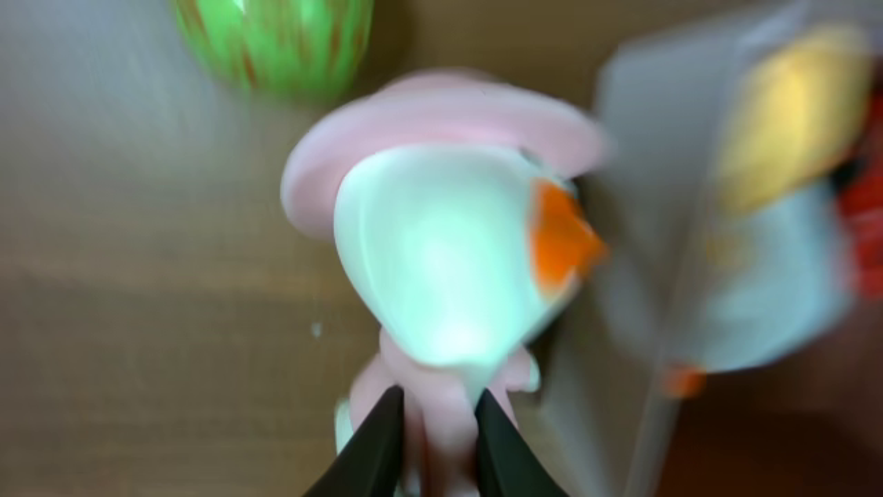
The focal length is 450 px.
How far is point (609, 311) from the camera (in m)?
0.187
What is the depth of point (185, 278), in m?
0.213
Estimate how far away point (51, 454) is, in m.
0.233
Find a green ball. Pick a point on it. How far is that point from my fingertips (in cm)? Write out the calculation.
Where the fingertips would meet: at (437, 408), depth ≈ 9.5 cm
Green ball: at (283, 46), depth ≈ 13.6 cm
Ahead = object depth - fingertip depth = 13.6 - 9.5 = 4.1 cm
Right of the fingertips ≈ -4.7 cm
Down from the fingertips ≈ -9.6 cm
Straight-line distance = sqrt(ahead^2 + right^2 + down^2) = sqrt(4.1^2 + (-4.7)^2 + (-9.6)^2) = 11.4 cm
